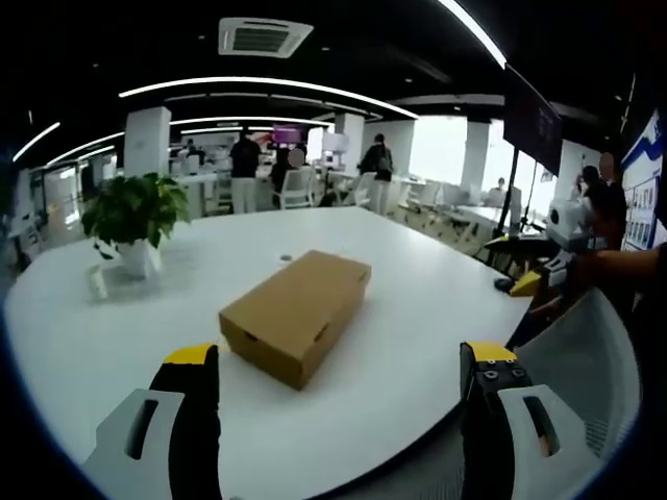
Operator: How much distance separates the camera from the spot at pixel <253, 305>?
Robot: 0.327 meters
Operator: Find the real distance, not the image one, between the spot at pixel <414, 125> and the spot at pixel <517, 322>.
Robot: 6.075 meters
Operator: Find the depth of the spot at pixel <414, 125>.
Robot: 5.113 meters
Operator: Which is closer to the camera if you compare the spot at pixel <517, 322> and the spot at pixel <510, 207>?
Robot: The spot at pixel <517, 322>
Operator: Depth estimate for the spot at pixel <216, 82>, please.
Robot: 3.079 meters
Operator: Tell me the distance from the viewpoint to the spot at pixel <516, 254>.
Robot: 0.292 meters
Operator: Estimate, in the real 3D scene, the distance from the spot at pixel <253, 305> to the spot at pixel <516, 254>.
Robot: 0.450 meters
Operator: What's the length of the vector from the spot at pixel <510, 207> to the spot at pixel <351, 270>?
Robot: 0.925 meters
